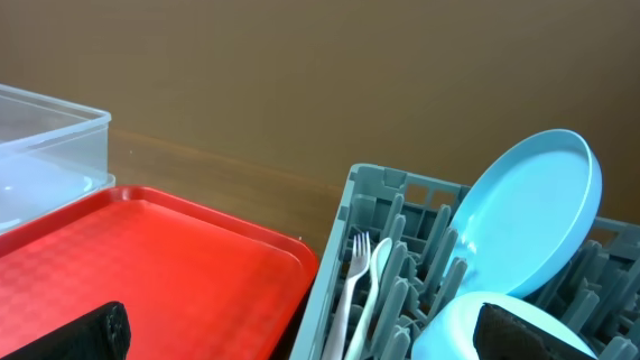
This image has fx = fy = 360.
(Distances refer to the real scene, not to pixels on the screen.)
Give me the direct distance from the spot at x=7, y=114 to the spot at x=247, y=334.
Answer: Around 19.4 in, point to point.
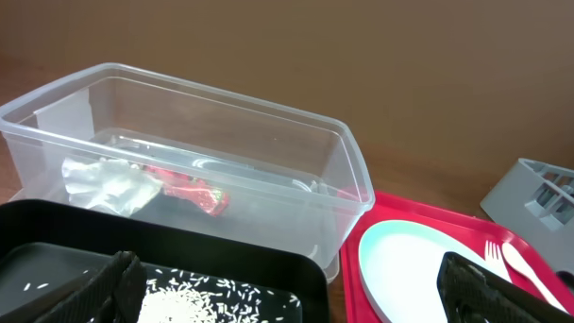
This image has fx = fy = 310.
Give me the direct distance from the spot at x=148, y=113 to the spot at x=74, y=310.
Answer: Around 14.7 in, point to point.
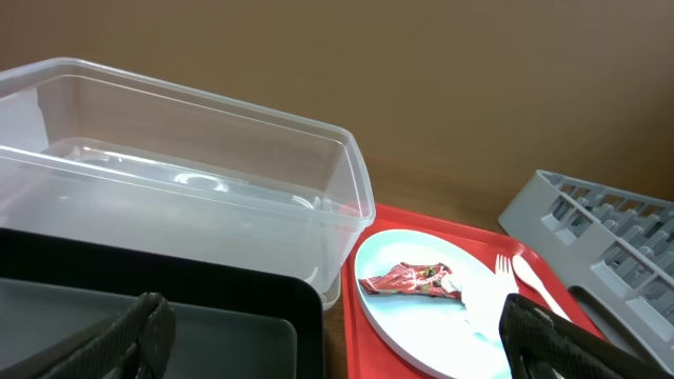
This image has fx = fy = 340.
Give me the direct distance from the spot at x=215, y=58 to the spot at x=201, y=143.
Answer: Around 8.2 in, point to point.
